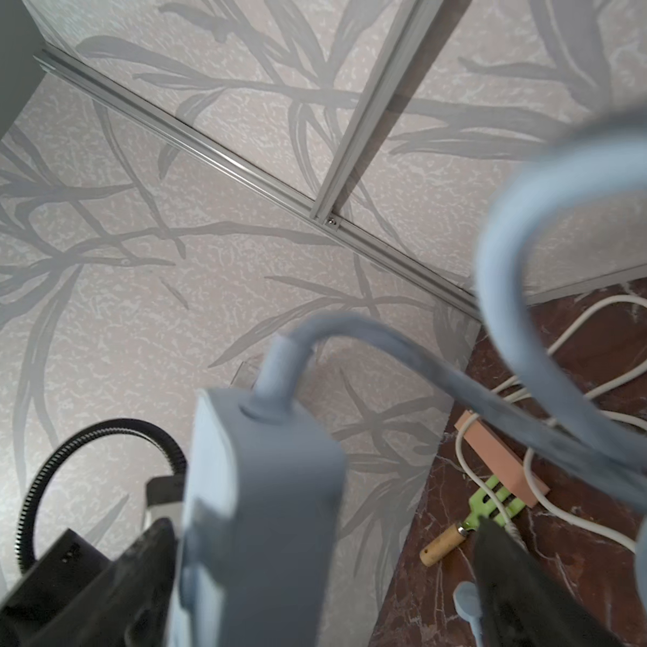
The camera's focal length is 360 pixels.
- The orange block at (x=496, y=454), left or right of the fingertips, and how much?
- 22.3 cm to the right
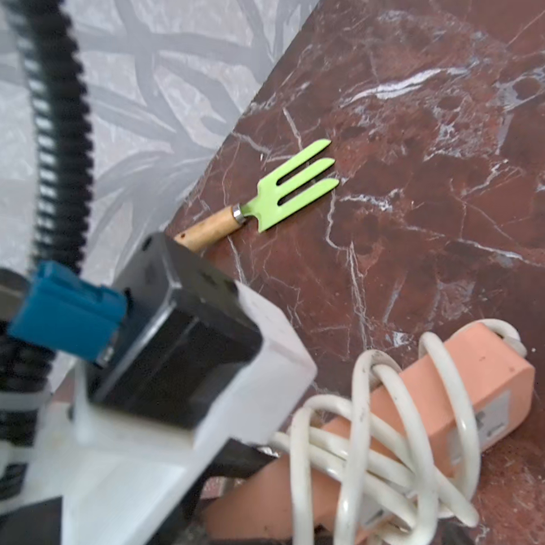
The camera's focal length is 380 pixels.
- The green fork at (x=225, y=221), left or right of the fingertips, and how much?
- 9.9 cm to the left
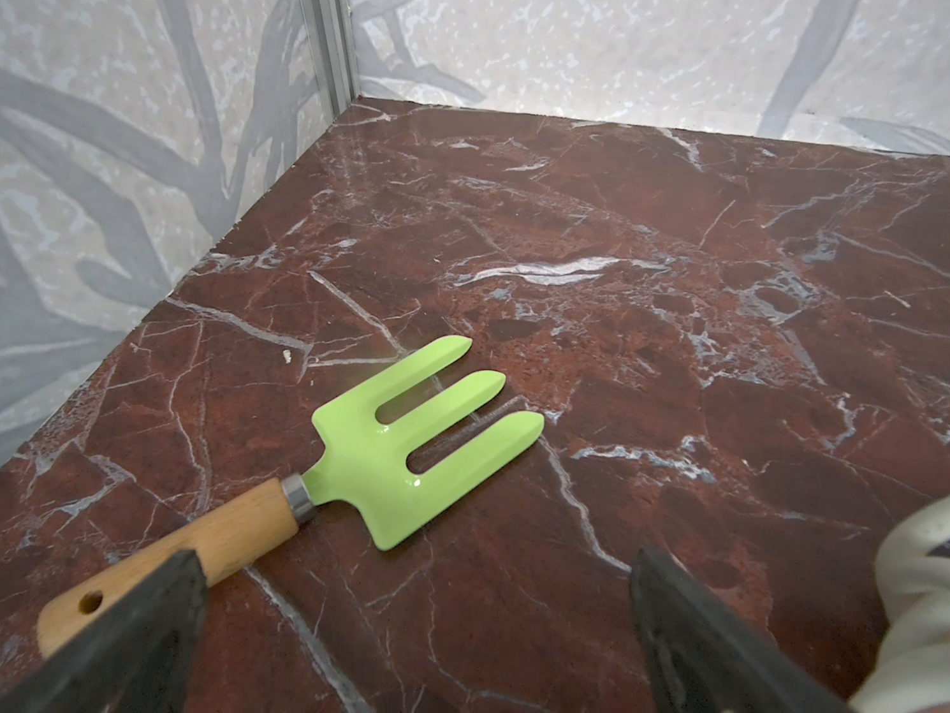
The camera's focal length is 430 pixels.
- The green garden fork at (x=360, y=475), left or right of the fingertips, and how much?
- 2.3 cm to the left
